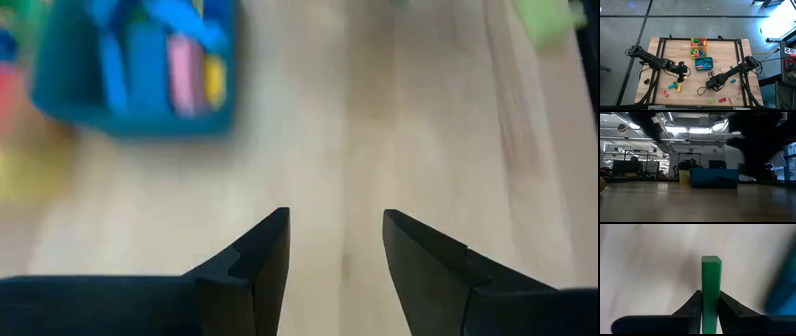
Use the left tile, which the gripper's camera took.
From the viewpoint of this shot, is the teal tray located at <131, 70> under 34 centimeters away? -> Yes.
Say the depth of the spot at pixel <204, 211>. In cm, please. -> 24.3
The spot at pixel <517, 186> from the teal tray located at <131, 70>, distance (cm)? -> 33.7
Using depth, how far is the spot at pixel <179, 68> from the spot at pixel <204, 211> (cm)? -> 11.5
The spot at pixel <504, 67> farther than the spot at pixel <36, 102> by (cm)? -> 9.8
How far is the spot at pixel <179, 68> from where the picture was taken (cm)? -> 23.7
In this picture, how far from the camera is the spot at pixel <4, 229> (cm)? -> 23.4
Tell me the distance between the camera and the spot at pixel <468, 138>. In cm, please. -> 27.0
